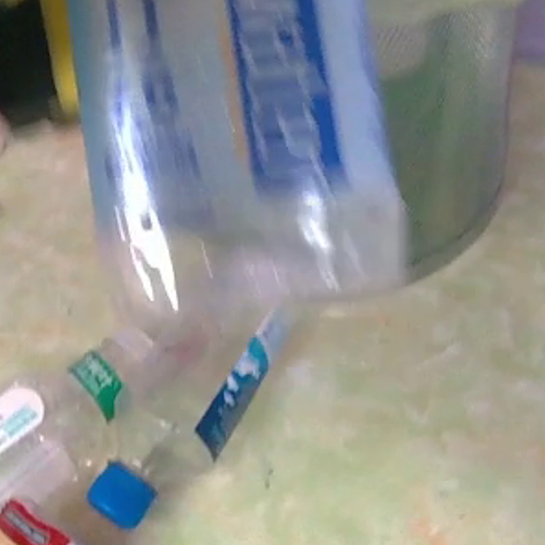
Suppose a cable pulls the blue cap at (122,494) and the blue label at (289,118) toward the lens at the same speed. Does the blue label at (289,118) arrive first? yes
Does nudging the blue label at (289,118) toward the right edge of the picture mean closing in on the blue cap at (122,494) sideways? no
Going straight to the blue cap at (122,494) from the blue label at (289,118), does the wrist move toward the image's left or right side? left
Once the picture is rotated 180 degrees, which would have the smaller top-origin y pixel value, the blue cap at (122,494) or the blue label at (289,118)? the blue cap
